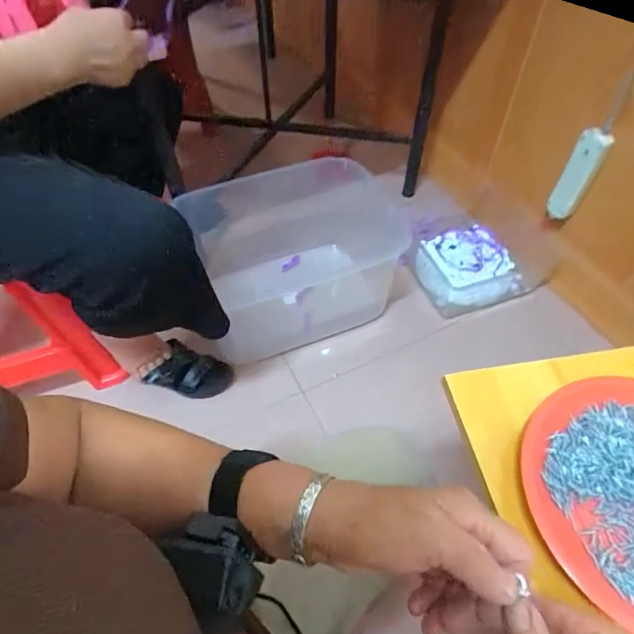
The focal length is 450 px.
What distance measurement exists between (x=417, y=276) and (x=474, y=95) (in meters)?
0.499

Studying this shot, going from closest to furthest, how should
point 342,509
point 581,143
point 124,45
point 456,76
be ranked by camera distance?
point 342,509
point 124,45
point 581,143
point 456,76

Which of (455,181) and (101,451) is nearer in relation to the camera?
(101,451)

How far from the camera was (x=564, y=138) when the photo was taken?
1147mm

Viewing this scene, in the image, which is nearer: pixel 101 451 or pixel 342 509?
pixel 342 509

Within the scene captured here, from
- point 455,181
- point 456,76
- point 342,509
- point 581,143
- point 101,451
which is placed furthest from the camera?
point 455,181

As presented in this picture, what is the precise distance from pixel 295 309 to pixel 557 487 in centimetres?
84.3

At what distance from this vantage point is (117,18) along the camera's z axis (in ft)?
1.639

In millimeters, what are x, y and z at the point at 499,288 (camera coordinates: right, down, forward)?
(451, -70, 1105)

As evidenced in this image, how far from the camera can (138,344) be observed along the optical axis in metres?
0.913

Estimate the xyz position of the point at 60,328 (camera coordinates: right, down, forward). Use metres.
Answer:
(-0.466, 0.021, 0.814)

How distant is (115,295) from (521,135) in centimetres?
105.2

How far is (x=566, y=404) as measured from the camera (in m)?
0.376

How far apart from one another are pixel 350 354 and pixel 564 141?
2.572ft

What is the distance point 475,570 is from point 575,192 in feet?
3.112

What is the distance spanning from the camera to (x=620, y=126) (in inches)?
32.31

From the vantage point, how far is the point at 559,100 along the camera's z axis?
1080 mm

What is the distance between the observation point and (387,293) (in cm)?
112.4

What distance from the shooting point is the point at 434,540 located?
0.227 m

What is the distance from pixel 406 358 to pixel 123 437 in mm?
807

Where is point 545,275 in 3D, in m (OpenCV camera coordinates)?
(0.556, -0.102, 1.090)

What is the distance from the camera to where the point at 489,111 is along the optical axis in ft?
3.869

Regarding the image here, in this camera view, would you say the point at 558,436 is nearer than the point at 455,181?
Yes
